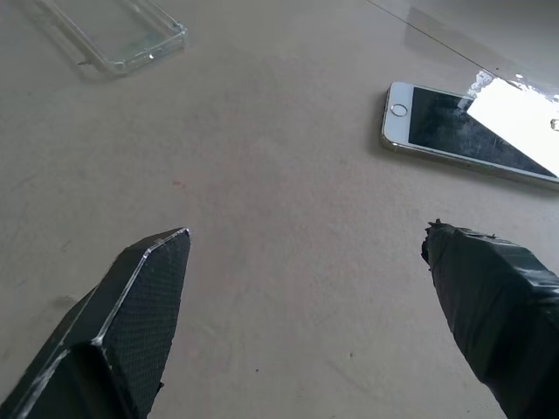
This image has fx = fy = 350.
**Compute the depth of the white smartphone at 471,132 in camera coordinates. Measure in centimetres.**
Roughly 20.8 cm.

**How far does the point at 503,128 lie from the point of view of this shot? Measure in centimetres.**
Somewhere near 21.1 cm.

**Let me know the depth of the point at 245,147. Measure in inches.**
About 7.9 in.

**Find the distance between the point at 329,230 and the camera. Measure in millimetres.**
Roughly 176 mm from the viewpoint.

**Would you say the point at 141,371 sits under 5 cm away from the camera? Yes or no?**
no

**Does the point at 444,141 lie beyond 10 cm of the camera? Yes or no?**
yes

